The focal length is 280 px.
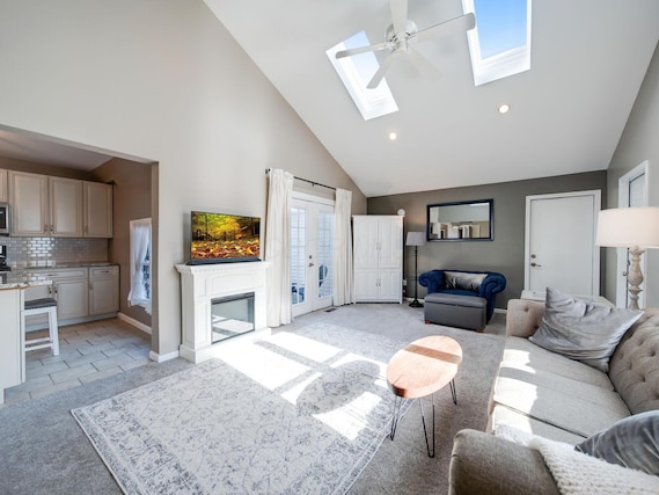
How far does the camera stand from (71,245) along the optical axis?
449 cm

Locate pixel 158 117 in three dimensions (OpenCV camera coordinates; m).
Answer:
(-1.73, -1.31, 2.84)

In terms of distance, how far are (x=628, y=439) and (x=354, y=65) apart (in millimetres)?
4383

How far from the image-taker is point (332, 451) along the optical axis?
1618mm

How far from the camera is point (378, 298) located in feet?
18.2

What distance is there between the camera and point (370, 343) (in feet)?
10.8

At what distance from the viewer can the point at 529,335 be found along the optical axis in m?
2.26

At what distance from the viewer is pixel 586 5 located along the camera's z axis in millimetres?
2460

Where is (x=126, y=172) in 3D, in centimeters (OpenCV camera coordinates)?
(-293, -109, 409)

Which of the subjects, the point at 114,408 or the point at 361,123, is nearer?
the point at 114,408

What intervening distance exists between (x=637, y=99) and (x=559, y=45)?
111cm

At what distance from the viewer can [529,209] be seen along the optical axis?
452 cm

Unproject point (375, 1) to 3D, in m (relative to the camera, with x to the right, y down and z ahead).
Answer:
(0.49, -2.56, 2.88)

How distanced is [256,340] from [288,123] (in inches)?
127

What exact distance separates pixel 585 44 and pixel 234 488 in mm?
4643

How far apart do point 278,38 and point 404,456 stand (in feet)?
14.3

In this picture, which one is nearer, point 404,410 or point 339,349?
point 404,410

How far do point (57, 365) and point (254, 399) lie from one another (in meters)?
2.22

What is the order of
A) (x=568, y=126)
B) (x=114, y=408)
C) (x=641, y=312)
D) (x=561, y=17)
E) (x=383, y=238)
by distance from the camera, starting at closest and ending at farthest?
(x=641, y=312) → (x=114, y=408) → (x=561, y=17) → (x=568, y=126) → (x=383, y=238)

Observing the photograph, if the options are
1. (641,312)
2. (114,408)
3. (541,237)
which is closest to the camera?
(641,312)

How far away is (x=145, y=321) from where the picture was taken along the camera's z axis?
12.7 feet

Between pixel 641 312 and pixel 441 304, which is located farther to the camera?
pixel 441 304

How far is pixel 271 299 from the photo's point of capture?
3.97m
